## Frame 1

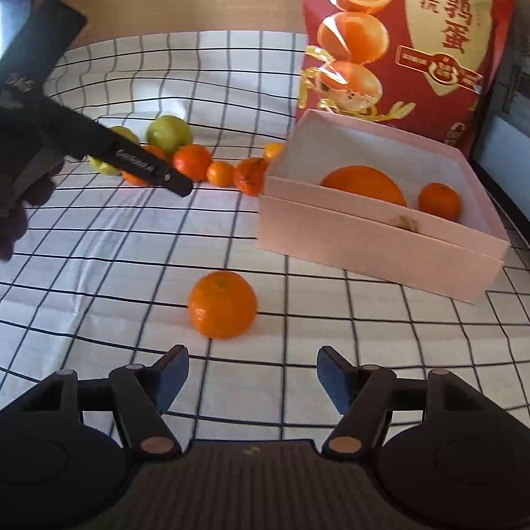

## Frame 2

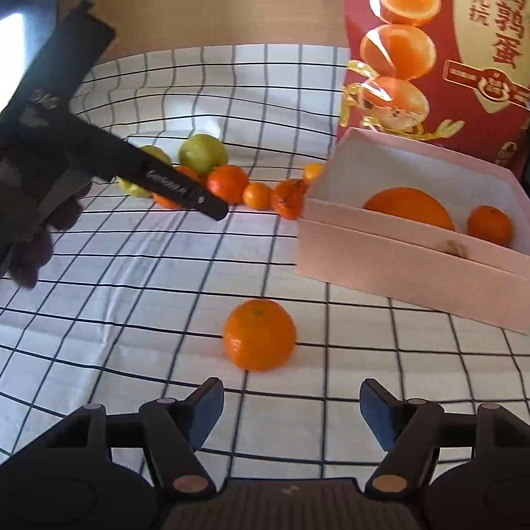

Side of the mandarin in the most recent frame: right.
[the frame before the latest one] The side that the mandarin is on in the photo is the right.
